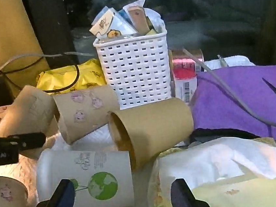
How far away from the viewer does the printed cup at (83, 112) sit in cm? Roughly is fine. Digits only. 24
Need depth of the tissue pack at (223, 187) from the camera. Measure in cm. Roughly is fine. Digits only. 12
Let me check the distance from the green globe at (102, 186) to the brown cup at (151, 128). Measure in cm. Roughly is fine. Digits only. 7
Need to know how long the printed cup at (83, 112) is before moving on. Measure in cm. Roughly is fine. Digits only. 8
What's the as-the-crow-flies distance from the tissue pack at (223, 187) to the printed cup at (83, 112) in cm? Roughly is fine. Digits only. 18
